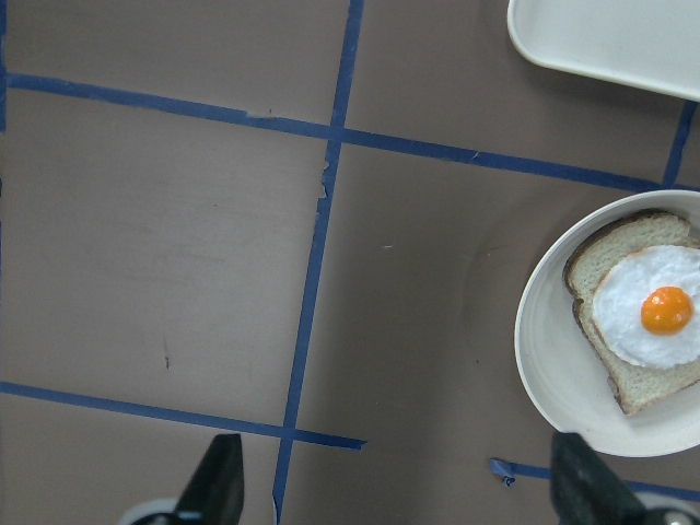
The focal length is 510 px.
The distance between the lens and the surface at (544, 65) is 339 millimetres.
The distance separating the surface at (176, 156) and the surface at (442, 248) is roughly 206 millimetres.
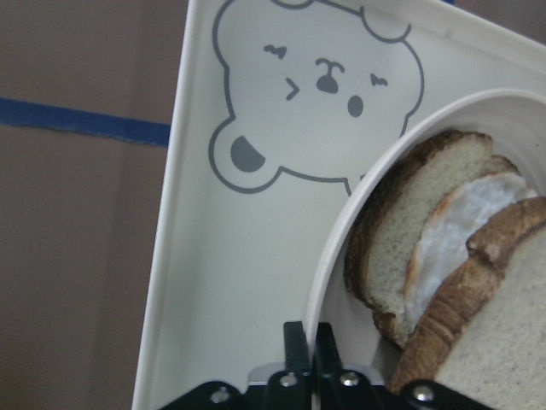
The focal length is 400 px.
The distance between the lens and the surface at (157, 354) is 175 millimetres.
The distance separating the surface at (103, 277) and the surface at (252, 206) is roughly 72 millimetres.
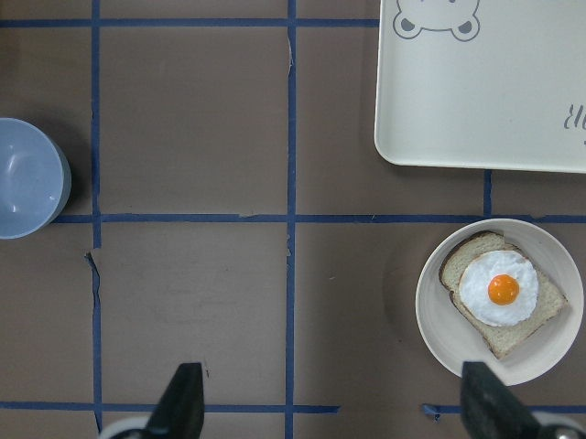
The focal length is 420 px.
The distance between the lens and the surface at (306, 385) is 532 millimetres.
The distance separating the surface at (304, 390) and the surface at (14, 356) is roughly 369 millimetres.
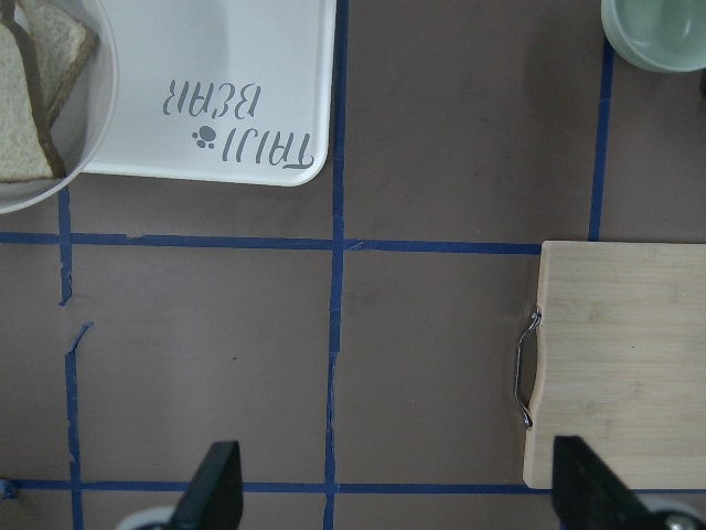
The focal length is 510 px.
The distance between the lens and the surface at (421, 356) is 488 millimetres.
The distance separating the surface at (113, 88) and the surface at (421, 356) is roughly 337 millimetres.
